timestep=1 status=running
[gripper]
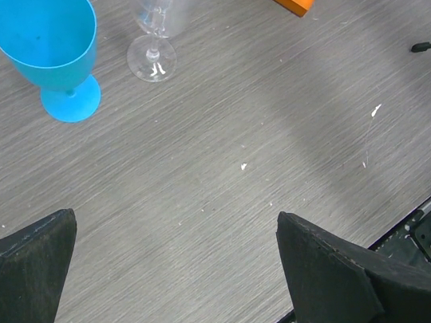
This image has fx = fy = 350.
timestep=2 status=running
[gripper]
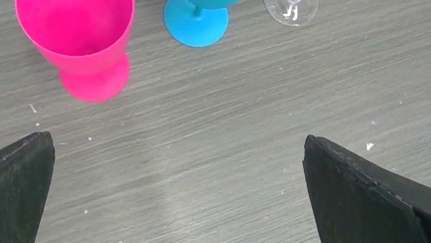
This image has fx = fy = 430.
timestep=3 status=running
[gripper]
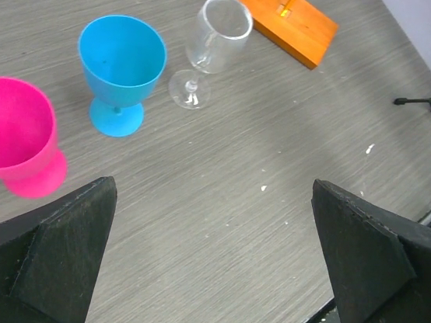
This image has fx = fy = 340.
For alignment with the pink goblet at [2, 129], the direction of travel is left.
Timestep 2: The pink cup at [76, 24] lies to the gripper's left.
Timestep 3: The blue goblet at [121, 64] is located 303 millimetres from the end effector's fingertips.
